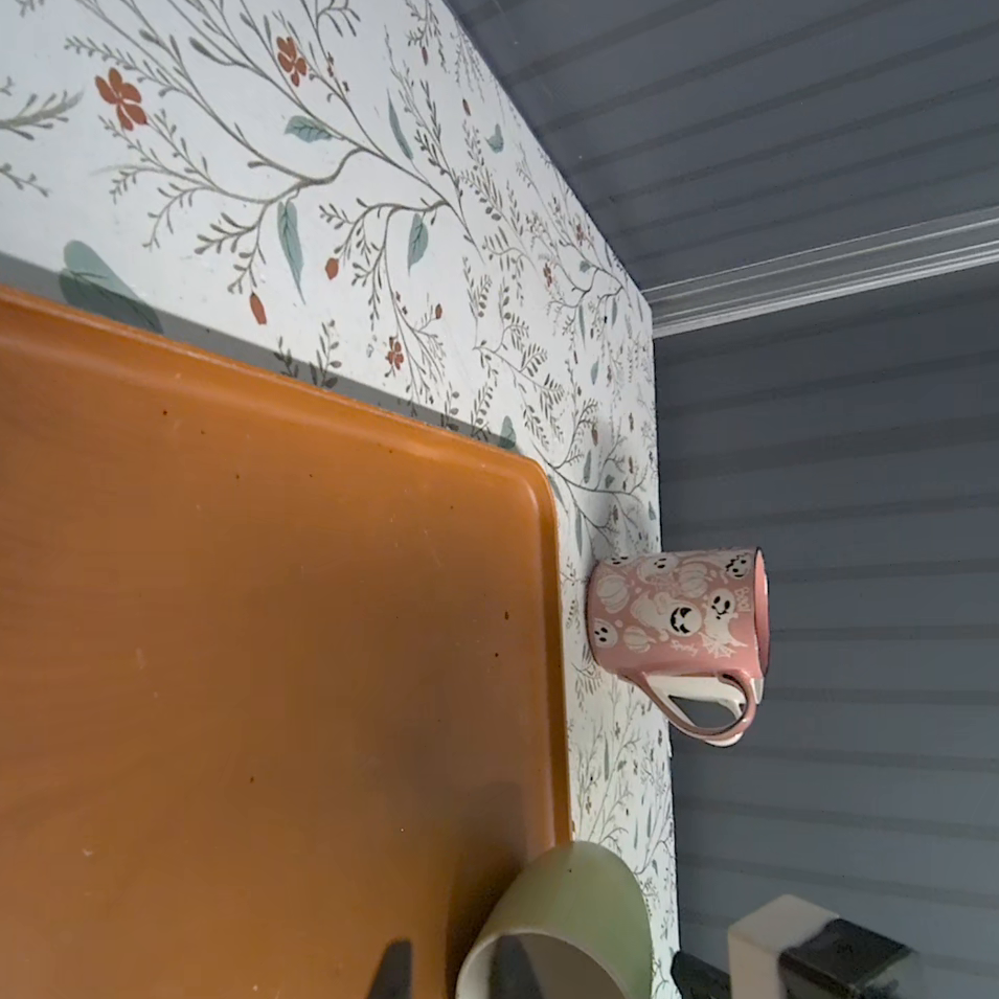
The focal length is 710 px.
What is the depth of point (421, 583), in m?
0.313
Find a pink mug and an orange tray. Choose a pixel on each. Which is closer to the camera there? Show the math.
Pink mug: at (678, 626), depth ≈ 48.5 cm
Orange tray: at (134, 626), depth ≈ 18.8 cm
Depths: 18.8 < 48.5
Closer to the camera: orange tray
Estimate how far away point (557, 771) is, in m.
0.434
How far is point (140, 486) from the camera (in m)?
0.191
